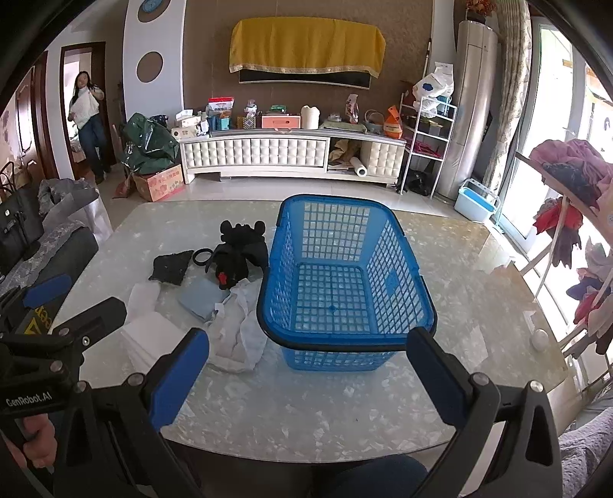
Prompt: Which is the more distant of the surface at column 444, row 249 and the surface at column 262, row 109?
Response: surface at column 262, row 109

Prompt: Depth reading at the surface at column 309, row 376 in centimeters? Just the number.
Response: 29

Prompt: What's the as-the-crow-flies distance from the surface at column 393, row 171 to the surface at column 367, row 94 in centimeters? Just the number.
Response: 68

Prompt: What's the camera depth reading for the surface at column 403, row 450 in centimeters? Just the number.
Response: 21

